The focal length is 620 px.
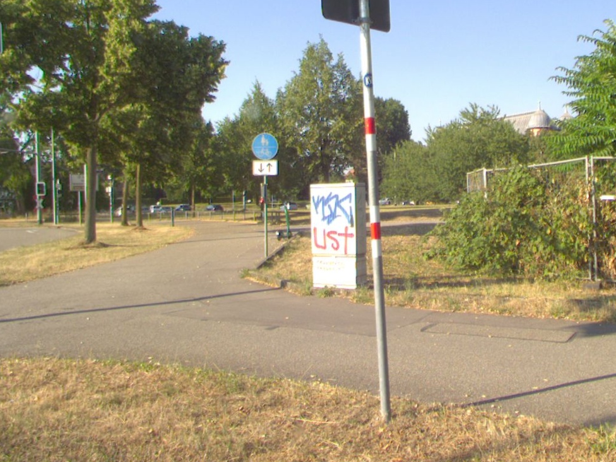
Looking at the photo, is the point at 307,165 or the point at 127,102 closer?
the point at 127,102

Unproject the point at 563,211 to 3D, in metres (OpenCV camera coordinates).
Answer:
(3.92, -0.29, 9.09)

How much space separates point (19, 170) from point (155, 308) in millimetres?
64173

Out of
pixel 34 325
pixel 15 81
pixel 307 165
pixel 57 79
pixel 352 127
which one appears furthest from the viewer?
pixel 307 165

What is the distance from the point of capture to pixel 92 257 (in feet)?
56.6

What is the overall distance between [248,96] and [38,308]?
34.7m

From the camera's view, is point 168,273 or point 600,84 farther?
point 168,273

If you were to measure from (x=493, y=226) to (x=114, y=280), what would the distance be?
712cm

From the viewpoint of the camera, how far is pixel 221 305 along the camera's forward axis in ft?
28.7

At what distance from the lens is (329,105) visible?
1178 inches

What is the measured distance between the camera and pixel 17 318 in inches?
348

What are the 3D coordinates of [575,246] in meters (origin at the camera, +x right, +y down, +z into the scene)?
(4.15, 0.24, 9.17)

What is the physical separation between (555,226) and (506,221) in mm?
1826

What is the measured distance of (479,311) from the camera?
722 cm

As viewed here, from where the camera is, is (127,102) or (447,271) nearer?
(447,271)

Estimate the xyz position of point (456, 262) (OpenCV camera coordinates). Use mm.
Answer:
(2959, 595, 12053)

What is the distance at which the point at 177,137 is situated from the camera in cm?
3029

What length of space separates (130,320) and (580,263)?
256 inches

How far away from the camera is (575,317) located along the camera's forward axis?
21.6ft

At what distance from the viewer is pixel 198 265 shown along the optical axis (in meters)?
14.2

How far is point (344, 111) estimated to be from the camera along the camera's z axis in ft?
99.8

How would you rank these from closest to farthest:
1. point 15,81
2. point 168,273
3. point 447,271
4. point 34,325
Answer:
point 34,325 < point 447,271 < point 168,273 < point 15,81

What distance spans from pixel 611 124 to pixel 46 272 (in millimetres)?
11529
